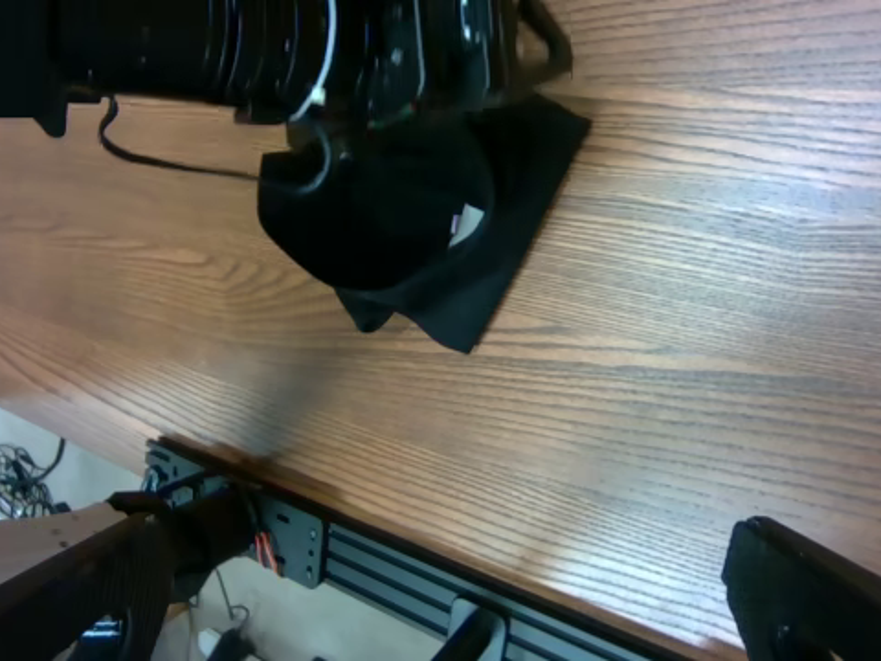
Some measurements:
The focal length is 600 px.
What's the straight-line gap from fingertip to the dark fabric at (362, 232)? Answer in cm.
36.9

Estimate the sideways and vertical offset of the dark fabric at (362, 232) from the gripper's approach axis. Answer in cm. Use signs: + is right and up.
-6.6, -4.8

